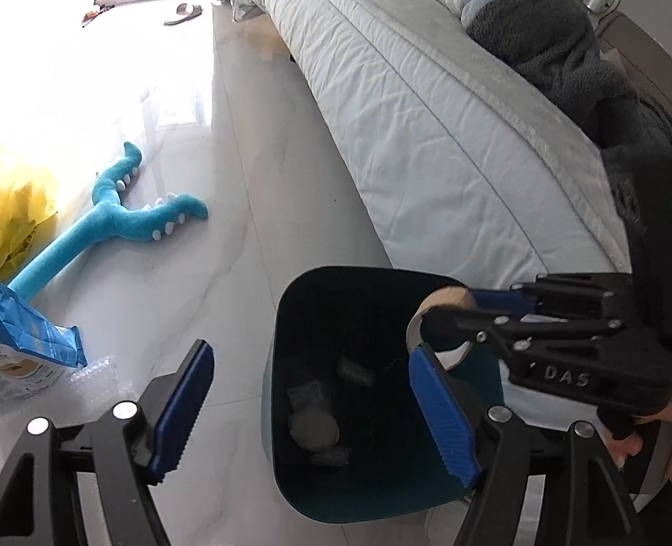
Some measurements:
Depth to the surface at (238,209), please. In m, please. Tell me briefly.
The surface at (238,209) sits 0.627m from the camera.
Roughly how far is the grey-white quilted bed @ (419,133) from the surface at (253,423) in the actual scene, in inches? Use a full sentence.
The direct distance between the grey-white quilted bed @ (419,133) and the surface at (253,423) works out to 18.3in.
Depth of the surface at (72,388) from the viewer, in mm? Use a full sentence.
Seen from the camera, the surface at (72,388) lies at a depth of 365mm.
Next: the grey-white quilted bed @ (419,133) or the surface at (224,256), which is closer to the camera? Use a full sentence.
In the comparison between the grey-white quilted bed @ (419,133) and the surface at (224,256), the closer to the camera is the grey-white quilted bed @ (419,133).
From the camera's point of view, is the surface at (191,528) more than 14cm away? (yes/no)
Yes
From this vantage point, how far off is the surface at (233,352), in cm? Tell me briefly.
From the lens, the surface at (233,352) is about 49.7cm away.
